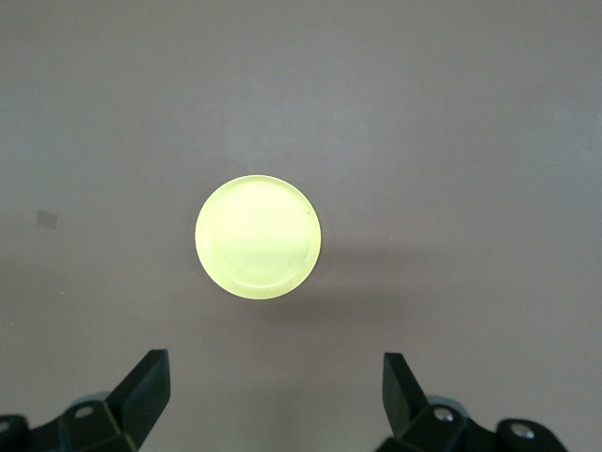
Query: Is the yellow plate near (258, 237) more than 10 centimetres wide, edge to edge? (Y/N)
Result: Y
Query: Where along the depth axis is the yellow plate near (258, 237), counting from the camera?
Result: approx. 0.555 metres
